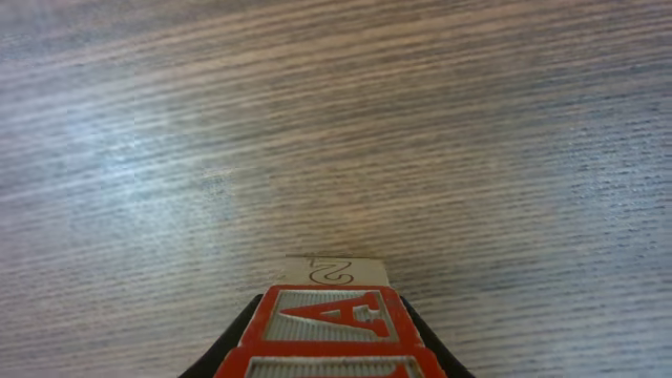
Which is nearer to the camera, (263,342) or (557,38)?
(263,342)

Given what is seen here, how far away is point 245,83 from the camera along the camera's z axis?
112 millimetres

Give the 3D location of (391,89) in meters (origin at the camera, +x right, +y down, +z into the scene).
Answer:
(0.019, -0.032, 0.110)

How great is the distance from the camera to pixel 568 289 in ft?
0.36

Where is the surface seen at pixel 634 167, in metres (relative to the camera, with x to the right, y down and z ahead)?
(0.096, -0.007, 0.108)

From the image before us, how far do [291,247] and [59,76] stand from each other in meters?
0.10

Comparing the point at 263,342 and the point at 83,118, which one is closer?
the point at 263,342

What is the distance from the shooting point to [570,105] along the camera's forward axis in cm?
10.7

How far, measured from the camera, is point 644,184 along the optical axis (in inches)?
4.24

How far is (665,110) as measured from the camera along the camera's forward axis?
0.11 m

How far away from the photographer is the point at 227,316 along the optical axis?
0.12m

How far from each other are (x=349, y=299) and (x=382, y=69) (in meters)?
0.07

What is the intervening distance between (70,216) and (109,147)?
28 mm

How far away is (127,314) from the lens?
0.387 feet

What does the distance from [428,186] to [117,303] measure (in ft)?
0.38

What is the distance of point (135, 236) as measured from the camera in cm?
11.6

